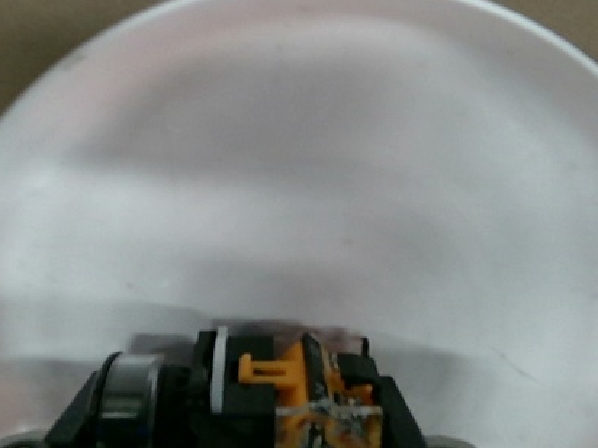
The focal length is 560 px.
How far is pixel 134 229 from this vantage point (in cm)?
13.9

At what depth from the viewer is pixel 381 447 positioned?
13.0 cm

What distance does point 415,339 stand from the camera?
0.502 feet

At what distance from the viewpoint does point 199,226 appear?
0.140 metres

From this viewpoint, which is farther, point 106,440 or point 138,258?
point 138,258

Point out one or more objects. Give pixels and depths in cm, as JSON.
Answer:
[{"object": "pale pink plate", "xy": [325, 134], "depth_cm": 13.2}, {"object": "orange switch", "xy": [282, 416], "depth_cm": 12.2}]

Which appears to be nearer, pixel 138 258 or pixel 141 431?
pixel 141 431

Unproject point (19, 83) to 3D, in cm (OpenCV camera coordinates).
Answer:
(-6.6, -3.3, 12.9)

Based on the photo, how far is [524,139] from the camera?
132mm

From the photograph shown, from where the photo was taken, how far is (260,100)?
0.128 metres

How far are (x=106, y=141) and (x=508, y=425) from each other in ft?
0.437

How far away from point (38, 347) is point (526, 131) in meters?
0.134

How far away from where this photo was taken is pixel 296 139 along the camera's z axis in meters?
0.133

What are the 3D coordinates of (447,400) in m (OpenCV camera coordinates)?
(0.041, 0.049, 0.159)

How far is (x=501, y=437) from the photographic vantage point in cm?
16.3

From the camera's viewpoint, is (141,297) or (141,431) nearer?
(141,431)

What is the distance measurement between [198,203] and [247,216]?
0.041 feet
